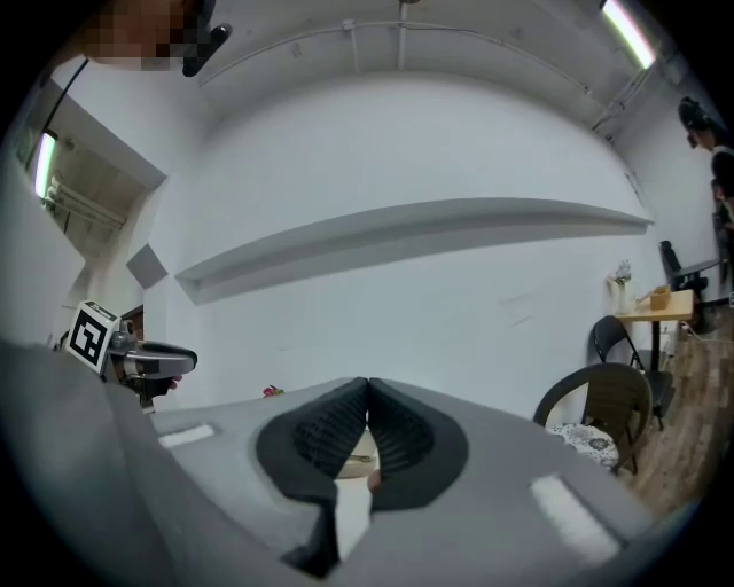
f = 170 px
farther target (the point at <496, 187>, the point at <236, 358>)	point at <236, 358>
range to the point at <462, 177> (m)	0.601
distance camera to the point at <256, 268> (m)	0.782
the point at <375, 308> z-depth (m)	0.706
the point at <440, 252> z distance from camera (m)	0.724
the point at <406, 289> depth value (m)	0.709
